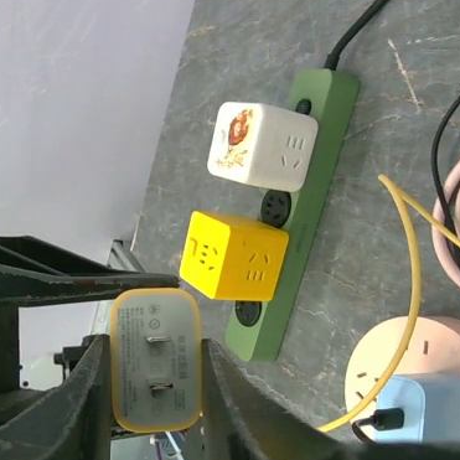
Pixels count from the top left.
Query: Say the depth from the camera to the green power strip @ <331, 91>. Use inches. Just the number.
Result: 14.2
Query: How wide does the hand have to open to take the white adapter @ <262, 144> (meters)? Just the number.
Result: 0.075
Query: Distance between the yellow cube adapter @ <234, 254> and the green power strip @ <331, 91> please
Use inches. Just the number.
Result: 5.6
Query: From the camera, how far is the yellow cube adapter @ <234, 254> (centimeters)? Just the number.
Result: 36.8
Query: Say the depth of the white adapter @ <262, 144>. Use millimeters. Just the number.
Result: 342
